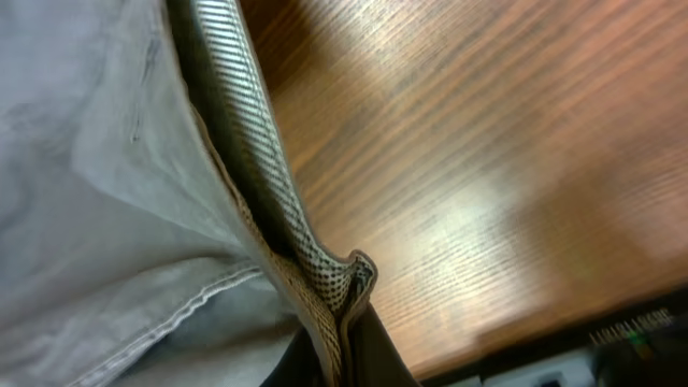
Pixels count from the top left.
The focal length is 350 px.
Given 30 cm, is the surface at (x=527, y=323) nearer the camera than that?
yes
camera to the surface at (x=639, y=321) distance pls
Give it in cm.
21.8 cm
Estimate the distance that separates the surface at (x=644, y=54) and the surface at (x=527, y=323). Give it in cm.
17.4 cm
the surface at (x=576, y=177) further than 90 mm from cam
yes
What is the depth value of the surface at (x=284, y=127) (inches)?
9.0 in
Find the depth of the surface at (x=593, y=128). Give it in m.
0.196 m
